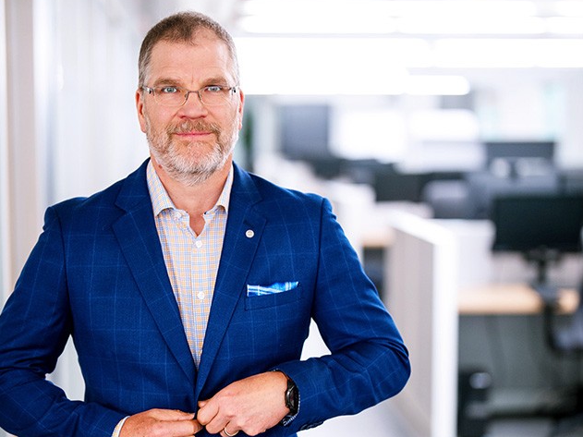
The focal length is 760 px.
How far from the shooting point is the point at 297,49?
8.25 m

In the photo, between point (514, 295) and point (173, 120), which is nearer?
point (173, 120)

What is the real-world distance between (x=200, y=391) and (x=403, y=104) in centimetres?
965

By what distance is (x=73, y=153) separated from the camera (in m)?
3.18

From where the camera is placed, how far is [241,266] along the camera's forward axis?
51.9 inches

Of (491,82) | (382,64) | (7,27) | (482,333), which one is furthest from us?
(491,82)

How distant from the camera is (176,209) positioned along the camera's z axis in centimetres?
137

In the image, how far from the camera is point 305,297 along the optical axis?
1.36 m

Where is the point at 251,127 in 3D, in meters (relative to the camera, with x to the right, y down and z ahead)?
(-1.00, -2.31, 19.12)

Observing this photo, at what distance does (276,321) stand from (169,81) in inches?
17.8

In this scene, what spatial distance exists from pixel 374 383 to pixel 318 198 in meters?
0.36

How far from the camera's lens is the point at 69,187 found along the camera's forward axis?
2939 mm

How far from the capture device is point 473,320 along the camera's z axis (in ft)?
14.3

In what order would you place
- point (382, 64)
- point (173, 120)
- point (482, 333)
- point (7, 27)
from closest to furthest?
1. point (173, 120)
2. point (7, 27)
3. point (482, 333)
4. point (382, 64)

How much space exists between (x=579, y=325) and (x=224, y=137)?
2.85 meters

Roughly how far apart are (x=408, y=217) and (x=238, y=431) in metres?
3.43

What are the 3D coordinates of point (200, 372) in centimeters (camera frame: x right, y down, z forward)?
(-15, 26, 128)

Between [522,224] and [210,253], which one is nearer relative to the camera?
[210,253]

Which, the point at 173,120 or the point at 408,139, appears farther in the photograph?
the point at 408,139

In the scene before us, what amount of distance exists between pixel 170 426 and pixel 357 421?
3186mm

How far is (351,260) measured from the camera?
54.6 inches

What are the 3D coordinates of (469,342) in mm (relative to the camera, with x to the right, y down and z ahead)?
(1024, 711, 4387)

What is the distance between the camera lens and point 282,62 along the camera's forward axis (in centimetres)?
914
